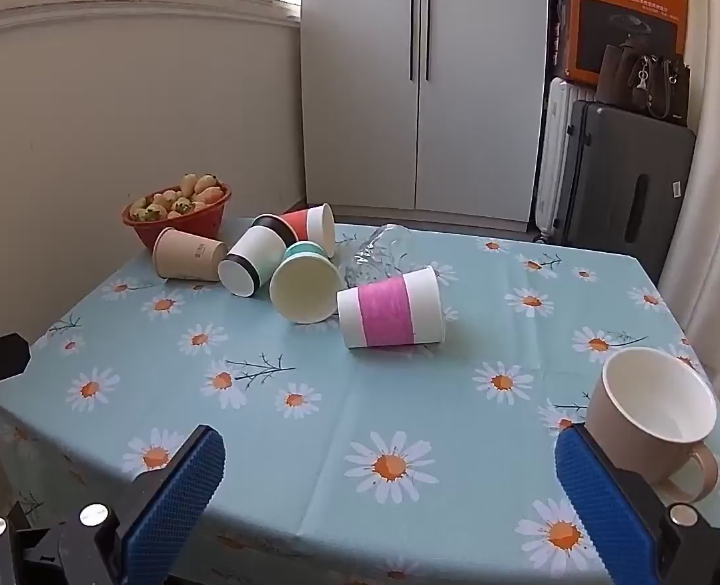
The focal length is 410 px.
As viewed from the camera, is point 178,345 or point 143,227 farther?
point 143,227

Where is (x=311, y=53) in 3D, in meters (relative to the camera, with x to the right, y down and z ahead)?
(-0.220, -1.017, 1.521)

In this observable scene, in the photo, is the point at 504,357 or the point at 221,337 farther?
the point at 221,337

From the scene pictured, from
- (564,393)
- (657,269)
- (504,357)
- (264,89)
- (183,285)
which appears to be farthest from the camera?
(264,89)

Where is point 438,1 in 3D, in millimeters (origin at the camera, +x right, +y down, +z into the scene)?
(284, -1152, 1290)

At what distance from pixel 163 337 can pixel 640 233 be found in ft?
4.237

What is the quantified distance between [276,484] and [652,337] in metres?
0.423

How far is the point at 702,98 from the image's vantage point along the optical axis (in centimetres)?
81.8

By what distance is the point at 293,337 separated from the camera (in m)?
0.413

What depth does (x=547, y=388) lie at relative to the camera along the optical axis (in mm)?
333

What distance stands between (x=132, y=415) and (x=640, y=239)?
1.351 m

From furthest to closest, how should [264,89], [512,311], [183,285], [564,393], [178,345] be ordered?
[264,89], [183,285], [512,311], [178,345], [564,393]

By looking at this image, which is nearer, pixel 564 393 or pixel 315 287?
pixel 564 393

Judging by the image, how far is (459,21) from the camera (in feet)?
4.321

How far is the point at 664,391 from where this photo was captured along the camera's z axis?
0.258 metres

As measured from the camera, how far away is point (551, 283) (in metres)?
0.491

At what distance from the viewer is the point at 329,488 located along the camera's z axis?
26.1cm

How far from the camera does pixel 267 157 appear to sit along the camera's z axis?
1.532 meters

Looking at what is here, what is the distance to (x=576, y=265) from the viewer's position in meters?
0.534

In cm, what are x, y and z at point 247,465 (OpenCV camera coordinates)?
(-8.5, 12.7, 27.8)

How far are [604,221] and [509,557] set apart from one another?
3.867 feet

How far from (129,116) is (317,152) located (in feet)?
3.387

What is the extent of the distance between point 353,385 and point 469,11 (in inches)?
61.59
